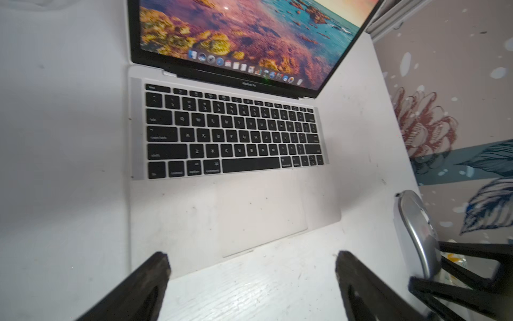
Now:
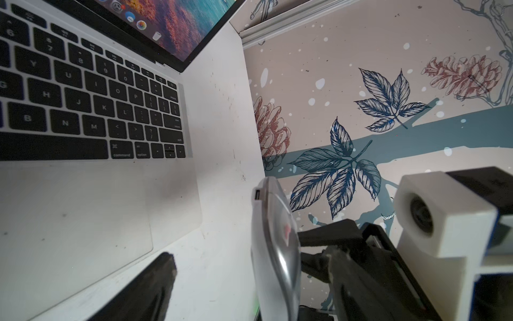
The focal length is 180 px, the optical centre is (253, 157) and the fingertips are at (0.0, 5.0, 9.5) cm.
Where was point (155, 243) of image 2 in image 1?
[308, 224]
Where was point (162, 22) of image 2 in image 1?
[303, 72]
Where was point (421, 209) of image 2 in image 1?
out of view
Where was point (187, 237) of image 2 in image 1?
[329, 228]
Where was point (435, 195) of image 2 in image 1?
out of view
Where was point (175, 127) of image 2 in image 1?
[315, 141]
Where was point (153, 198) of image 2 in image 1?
[305, 194]
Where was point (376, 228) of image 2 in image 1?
out of view
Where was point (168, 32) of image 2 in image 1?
[306, 76]
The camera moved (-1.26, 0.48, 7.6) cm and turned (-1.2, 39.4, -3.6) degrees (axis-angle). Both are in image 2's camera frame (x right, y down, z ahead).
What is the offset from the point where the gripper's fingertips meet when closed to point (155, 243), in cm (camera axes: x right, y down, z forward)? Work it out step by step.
Match in image 1: (308, 224)
Lens distortion: small
With the camera's turn undone = (308, 224) rotated by (1.2, -39.4, 3.6) degrees = (174, 222)
Parallax in y = 222 - 243 = -21 px
Pixels from centre = 222 - 157 = 65 px
Depth = (focal length * move down - pixels from centre * move ahead) / parallax = (180 * 0.48 - 65 * 7.6) / (-21) = (86.4 - 494) / (-21) = -407.6 / (-21) = 19.4 cm
Right of the camera ≈ -10.5 cm
Down from the camera ≈ 8.7 cm
Offset = (right, down, depth) - fingertips = (-10.5, 8.7, 19.4) - (0.0, 5.0, 9.5) = (-10.5, 3.7, 9.9) cm
Between the fingers? no
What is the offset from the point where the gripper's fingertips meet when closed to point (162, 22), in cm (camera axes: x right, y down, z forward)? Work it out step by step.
Match in image 1: (303, 72)
Lens distortion: small
With the camera's turn undone = (303, 72) rotated by (1.2, -39.4, 3.6) degrees = (179, 63)
Parallax in y = 63 - 22 = 41 px
Pixels from centre = 63 - 157 = -94 px
Depth = (focal length * move down - pixels from centre * move ahead) / parallax = (180 * 0.48 - (-94) * 7.6) / 41 = (86.4 - (-714.4)) / 41 = 800.8 / 41 = 19.5 cm
Right of the camera ≈ -9.8 cm
Down from the camera ≈ -13.6 cm
Offset = (right, down, depth) - fingertips = (-9.8, -13.6, 19.5) - (0.0, 5.0, 9.5) = (-9.8, -18.6, 10.0) cm
Between the fingers? no
